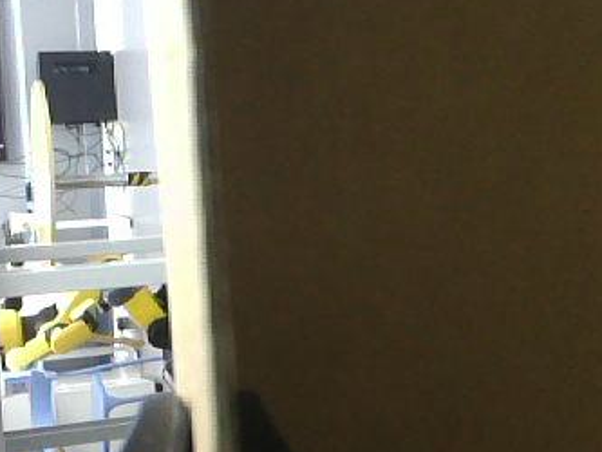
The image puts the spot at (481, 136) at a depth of 13.6 cm.
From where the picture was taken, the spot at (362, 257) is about 13.4 cm away.
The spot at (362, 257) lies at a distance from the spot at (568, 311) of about 3.3 cm.
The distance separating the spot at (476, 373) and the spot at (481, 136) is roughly 3.5 cm.
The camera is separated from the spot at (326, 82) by 13.2 cm.
